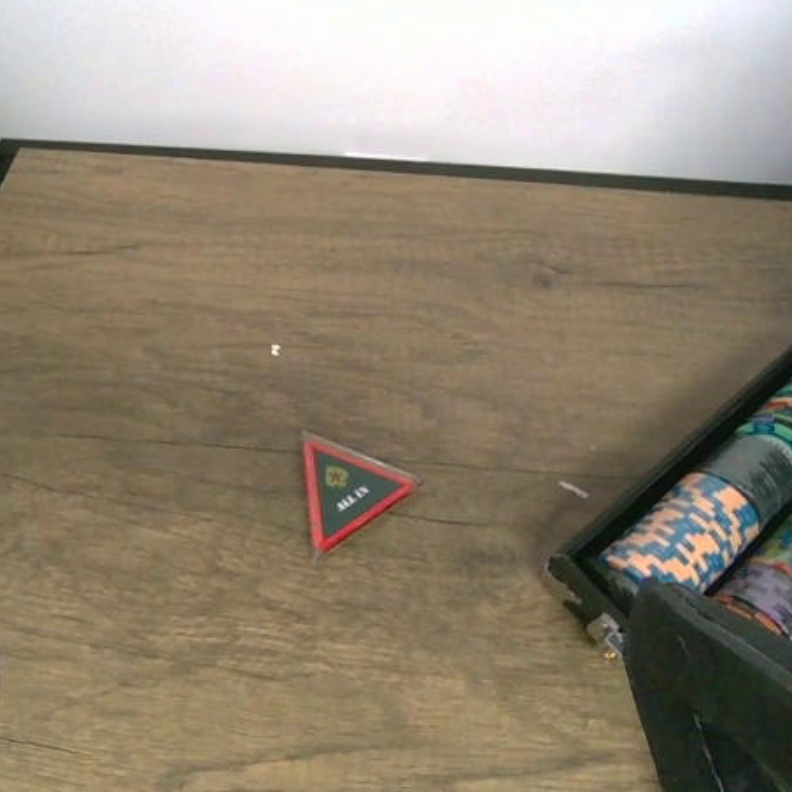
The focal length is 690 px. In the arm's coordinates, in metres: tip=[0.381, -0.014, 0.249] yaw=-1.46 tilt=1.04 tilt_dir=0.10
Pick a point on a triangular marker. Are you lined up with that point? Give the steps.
Triangular marker: pixel (353, 486)
Going straight down, the gripper lands at: (312, 779)
Gap right in the picture ≈ 0.024 m
Gap up in the picture ≈ 0.132 m
Picture right, in the arm's axes = (cos(yaw), sin(yaw)) = (cos(-1.46), sin(-1.46)) = (0.111, -0.994)
Picture up, in the arm's axes = (-sin(yaw), cos(yaw)) = (0.994, 0.111)
Move = gap right × picture right + gap up × picture up = 0.024 × (0.111, -0.994) + 0.132 × (0.994, 0.111) = (0.134, -0.009) m
Goal = tip + move = (0.381, -0.014) + (0.134, -0.009) = (0.515, -0.023) m
Length of the move = √(0.134² + (-0.009)²) = 0.134 m
Lined up (within 0.02 m)? 0.134 ≥ 0.02, so no
